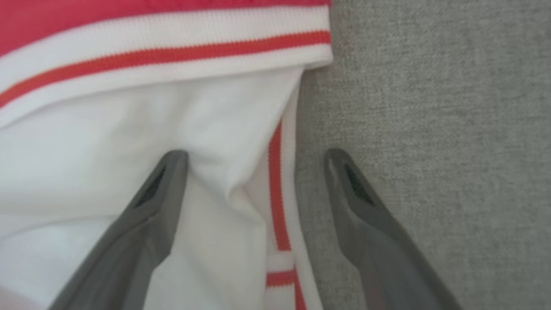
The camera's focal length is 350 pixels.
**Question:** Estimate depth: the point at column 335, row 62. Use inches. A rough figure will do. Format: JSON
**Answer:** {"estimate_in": 4}

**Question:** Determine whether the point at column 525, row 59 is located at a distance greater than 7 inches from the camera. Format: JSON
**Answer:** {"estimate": false}

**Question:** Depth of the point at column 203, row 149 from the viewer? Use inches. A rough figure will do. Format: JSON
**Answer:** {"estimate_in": 4}

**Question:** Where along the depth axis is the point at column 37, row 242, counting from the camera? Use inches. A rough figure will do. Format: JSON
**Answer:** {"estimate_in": 4}

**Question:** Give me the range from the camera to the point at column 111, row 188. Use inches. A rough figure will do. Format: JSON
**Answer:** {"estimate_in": 4}

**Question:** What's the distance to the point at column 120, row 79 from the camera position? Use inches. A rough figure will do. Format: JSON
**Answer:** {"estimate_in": 3}

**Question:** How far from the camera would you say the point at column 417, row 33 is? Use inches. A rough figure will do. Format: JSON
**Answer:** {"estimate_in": 4}

